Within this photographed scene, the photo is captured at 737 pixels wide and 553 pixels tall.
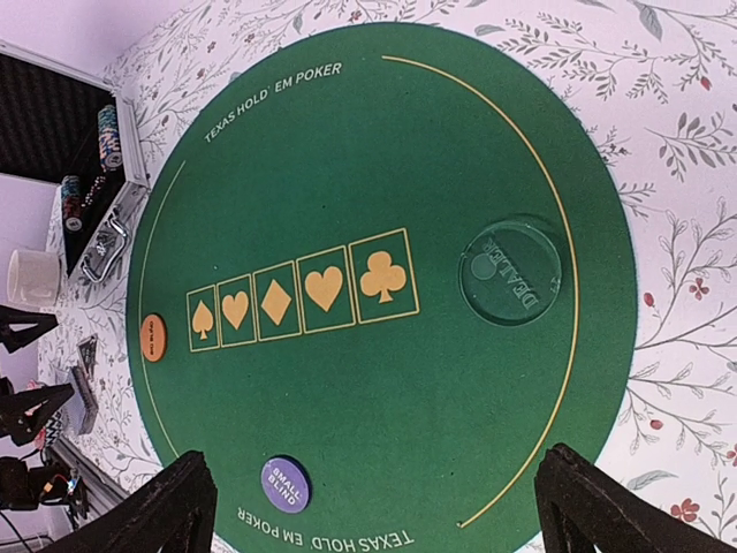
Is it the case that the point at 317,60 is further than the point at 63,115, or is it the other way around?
the point at 63,115

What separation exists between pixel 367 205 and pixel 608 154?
161mm

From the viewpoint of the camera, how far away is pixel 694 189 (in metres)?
0.17

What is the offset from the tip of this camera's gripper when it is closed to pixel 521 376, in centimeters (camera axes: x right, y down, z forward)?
(8.4, 0.5, 11.4)

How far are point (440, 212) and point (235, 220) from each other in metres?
0.18

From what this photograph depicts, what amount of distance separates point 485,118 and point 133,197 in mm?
398

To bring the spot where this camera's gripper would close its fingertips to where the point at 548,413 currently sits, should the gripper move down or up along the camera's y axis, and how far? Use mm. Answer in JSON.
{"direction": "down", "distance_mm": 26}

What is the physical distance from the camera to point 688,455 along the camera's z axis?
0.15 m

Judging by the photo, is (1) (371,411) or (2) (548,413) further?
(1) (371,411)

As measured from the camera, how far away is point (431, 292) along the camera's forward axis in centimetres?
23.8

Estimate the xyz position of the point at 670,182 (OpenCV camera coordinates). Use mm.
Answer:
(175, -54, 179)

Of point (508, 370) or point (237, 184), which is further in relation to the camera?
point (237, 184)

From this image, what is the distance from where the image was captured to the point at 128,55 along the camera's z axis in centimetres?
53.8

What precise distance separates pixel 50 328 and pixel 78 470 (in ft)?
1.07

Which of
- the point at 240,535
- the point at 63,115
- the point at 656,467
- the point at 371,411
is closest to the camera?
the point at 656,467

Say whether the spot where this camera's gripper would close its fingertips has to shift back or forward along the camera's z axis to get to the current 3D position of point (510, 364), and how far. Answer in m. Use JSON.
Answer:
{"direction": "forward", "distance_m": 0.117}

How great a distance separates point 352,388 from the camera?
254 millimetres

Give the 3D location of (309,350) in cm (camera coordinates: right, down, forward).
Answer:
(-4.4, 5.4, 27.4)

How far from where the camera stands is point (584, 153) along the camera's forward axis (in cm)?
20.3

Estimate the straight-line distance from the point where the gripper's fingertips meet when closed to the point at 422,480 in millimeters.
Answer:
156

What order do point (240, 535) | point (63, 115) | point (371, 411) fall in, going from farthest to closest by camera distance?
point (63, 115) → point (240, 535) → point (371, 411)

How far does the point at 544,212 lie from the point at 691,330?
112mm

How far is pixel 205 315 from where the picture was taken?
329 millimetres

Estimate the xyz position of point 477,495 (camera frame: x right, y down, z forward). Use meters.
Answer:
(0.065, 0.135, 0.208)

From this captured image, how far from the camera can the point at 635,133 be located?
19.0 centimetres

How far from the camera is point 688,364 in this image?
0.539 ft

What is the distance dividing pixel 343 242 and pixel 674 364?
225 mm
